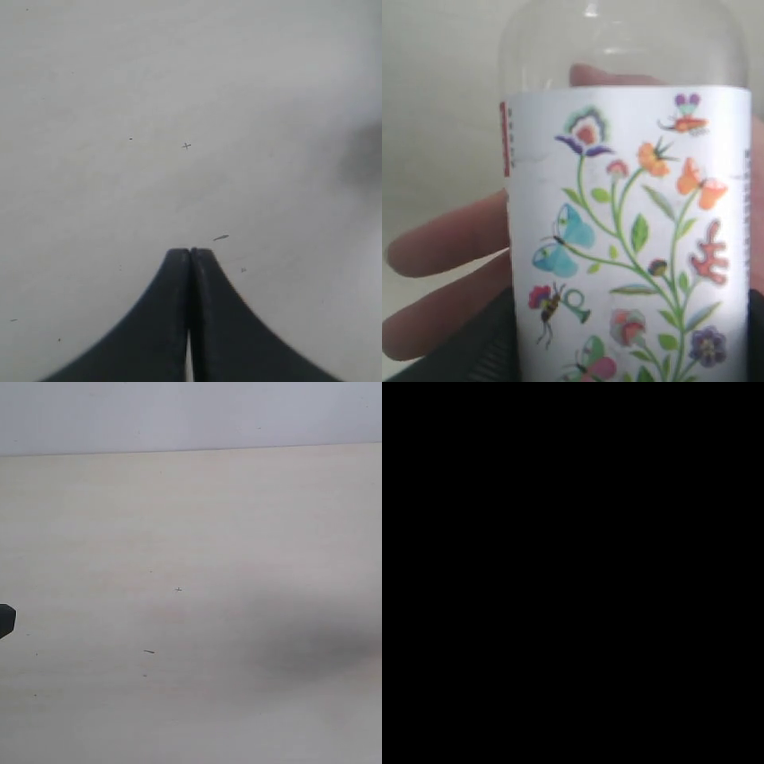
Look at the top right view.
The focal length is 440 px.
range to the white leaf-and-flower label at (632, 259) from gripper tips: 3.6 centimetres
